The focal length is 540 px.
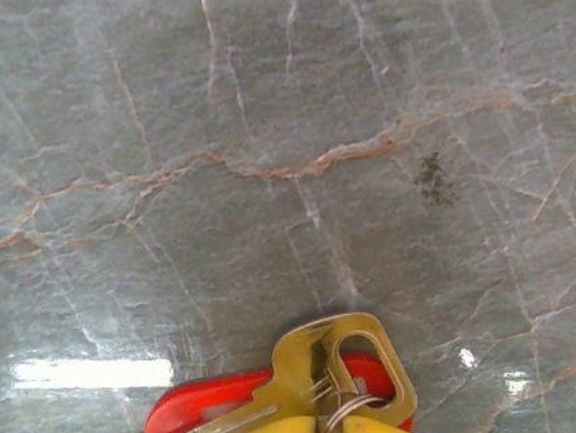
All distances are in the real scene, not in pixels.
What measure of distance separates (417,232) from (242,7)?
4.4 cm

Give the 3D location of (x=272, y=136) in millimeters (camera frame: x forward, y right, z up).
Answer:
(84, -2, 12)

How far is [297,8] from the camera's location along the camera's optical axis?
7.9 centimetres

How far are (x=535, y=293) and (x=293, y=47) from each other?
0.057 metres

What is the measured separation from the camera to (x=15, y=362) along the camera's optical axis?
0.095 m

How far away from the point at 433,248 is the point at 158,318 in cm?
4.8

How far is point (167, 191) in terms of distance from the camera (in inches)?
3.41

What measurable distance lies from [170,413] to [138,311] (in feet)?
0.064

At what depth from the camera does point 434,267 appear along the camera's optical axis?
0.290ft

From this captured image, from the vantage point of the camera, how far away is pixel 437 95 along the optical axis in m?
0.081

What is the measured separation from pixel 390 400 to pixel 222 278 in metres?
0.037

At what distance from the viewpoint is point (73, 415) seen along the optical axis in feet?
0.319

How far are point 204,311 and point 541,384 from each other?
62 millimetres

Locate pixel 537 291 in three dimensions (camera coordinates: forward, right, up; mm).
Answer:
(89, 43, -13)

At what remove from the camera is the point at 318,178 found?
0.280 ft

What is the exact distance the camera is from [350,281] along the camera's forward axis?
89 mm

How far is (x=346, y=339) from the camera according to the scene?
9.2cm

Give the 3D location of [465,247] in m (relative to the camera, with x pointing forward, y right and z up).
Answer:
(0.087, 0.030, -0.005)
